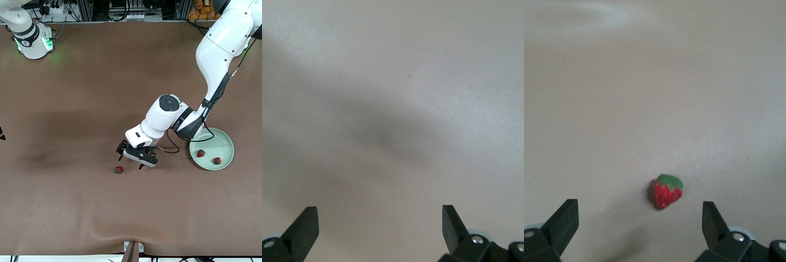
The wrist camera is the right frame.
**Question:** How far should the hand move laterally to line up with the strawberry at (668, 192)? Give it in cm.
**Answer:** Maybe 2.5 centimeters to the right.

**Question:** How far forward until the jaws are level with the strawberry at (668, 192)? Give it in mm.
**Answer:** It's 50 millimeters.

